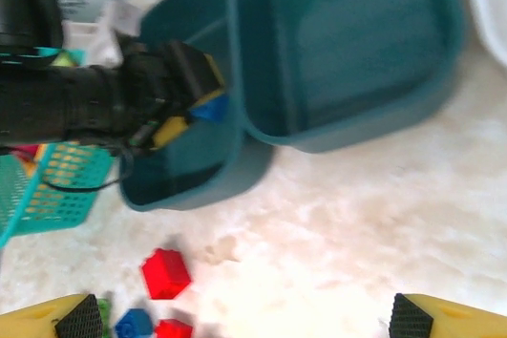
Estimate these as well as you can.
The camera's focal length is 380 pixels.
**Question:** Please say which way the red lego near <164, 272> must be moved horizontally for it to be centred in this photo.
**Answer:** right

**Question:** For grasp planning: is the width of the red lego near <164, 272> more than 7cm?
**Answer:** no

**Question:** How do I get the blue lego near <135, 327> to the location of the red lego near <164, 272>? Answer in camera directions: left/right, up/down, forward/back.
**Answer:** right 3.4cm, up 6.1cm and back 1.8cm

